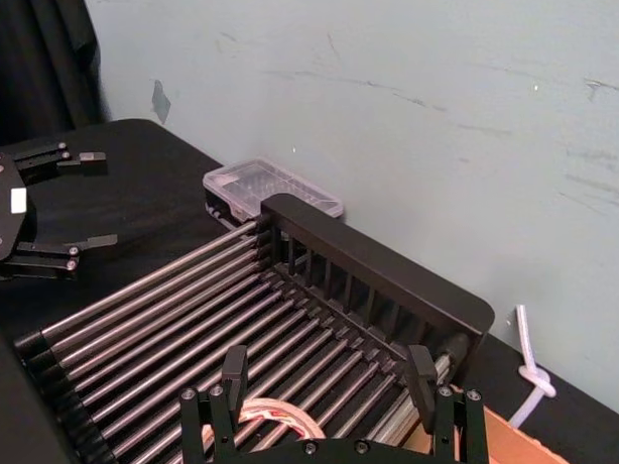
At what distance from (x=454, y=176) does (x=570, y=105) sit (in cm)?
9.8

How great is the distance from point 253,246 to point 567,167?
257 mm

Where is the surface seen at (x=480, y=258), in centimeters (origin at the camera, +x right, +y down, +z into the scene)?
(14.8, 2.3, 34.1)

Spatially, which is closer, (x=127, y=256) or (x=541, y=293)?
(x=541, y=293)

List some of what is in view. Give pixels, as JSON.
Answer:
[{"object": "white cord", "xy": [533, 380]}]

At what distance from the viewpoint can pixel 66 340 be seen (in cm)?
26.3

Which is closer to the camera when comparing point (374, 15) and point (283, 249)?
point (374, 15)

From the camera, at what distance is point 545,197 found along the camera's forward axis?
28.2 centimetres

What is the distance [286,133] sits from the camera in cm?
47.7

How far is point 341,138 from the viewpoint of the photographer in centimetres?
41.1

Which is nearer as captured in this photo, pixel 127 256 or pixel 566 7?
pixel 566 7

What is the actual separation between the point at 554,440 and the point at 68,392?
34.5 centimetres

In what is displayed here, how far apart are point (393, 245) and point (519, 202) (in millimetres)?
142

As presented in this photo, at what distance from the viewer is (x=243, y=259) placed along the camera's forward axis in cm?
36.4

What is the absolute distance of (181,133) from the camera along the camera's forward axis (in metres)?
0.690

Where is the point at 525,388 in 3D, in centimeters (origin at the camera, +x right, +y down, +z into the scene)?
(17.1, 12.4, 30.8)

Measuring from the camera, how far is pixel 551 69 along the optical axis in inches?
9.84

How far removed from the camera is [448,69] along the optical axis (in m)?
0.300
